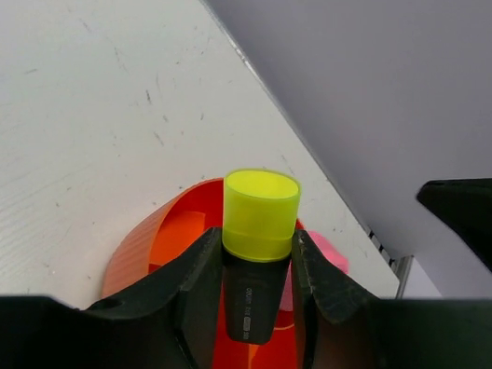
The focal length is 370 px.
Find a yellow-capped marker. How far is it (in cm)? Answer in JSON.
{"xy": [262, 198], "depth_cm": 12.0}
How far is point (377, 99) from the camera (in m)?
0.483
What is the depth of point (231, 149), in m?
0.403
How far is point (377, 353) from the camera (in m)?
0.036
